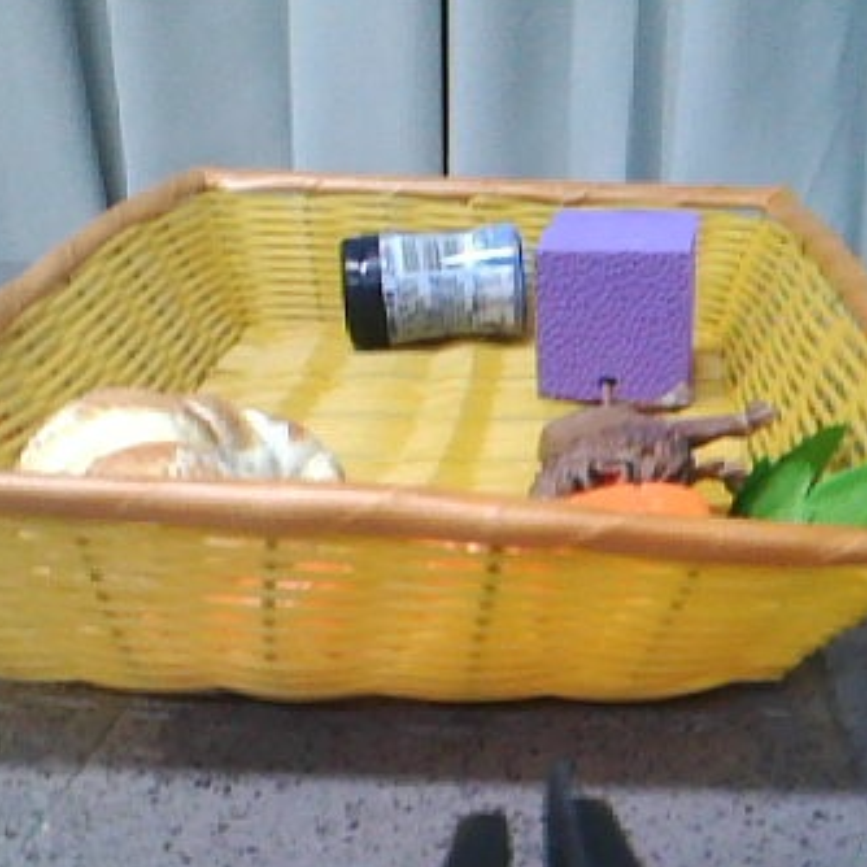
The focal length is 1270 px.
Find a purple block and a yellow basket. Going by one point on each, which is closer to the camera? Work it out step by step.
Purple block: at (616, 268), depth ≈ 48.3 cm
Yellow basket: at (414, 580), depth ≈ 26.1 cm
Comparison: 26.1 < 48.3
Closer to the camera: yellow basket
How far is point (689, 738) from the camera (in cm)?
30.5
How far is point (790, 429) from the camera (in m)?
0.423
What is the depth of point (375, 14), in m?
0.698
